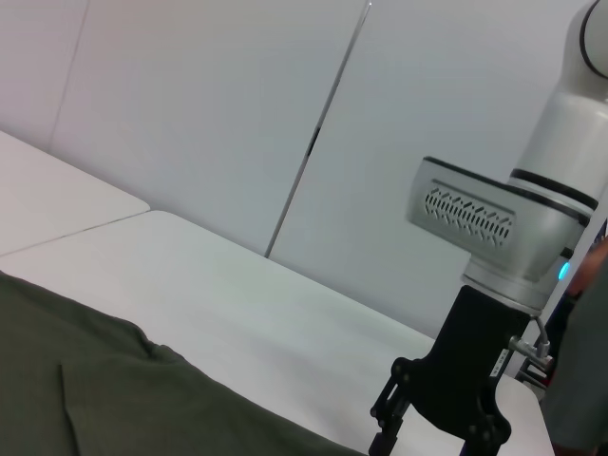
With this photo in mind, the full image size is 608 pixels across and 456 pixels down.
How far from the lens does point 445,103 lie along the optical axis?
759mm

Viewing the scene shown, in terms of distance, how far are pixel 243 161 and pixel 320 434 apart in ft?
1.48

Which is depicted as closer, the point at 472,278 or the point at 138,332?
the point at 472,278

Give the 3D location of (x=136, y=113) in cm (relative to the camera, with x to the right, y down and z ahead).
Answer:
(-24.0, -17.6, 86.8)

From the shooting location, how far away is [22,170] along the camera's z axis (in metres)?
0.80

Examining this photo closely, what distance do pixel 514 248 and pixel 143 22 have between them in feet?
2.19

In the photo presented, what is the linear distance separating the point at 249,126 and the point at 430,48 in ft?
0.88

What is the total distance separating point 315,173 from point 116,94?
0.32 m

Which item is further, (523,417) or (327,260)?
(327,260)

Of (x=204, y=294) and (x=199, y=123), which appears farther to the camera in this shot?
(x=199, y=123)

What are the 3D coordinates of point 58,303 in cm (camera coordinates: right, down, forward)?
(-20.7, 6.3, 50.5)

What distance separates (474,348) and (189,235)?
0.52 metres

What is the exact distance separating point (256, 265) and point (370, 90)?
284 mm

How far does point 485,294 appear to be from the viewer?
0.38 meters

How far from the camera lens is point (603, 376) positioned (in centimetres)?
112.3

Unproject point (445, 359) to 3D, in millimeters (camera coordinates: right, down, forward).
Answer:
(100, 87, 394)

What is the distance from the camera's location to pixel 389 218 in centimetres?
80.7

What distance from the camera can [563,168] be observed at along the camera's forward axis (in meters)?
0.36

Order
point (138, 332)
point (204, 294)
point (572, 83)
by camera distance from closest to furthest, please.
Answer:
point (572, 83), point (138, 332), point (204, 294)

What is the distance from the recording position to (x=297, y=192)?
83.2 centimetres

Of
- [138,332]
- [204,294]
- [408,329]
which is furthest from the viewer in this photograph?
[408,329]

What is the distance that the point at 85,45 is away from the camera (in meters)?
0.86

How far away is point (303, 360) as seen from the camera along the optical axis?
605 mm
